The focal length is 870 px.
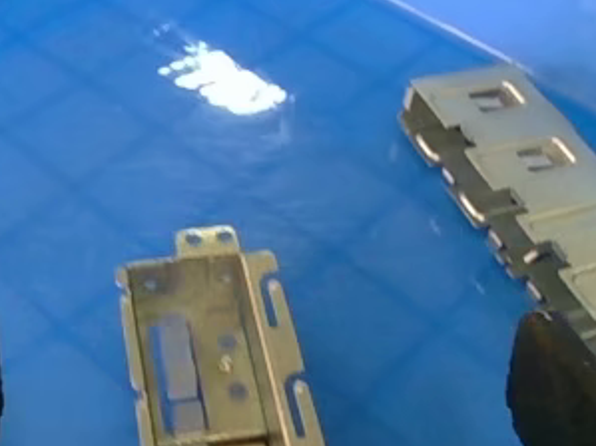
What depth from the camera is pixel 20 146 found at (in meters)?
0.241

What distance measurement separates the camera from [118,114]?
0.253m

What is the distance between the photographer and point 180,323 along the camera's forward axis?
0.633 feet

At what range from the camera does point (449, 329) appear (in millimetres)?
213

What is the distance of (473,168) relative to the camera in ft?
0.760

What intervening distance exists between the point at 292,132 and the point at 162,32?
6.0 cm

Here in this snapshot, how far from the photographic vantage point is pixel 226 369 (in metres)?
0.186

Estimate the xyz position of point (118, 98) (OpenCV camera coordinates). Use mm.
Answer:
(-54, -37, 257)

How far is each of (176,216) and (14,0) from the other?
0.357ft

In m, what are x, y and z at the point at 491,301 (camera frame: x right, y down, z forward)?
(0.047, 0.020, 0.220)

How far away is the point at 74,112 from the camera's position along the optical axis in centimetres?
25.2

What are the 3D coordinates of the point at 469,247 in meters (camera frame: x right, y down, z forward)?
(0.043, 0.007, 0.230)

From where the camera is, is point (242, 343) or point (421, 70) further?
point (421, 70)

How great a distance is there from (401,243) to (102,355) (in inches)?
3.26

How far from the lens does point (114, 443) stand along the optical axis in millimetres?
184

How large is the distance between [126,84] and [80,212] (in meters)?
0.052

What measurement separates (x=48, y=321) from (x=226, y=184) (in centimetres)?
6.3

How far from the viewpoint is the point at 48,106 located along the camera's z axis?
253 mm

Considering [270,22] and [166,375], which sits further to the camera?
[270,22]

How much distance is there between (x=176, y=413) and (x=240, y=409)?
0.045ft

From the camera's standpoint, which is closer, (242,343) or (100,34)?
(242,343)
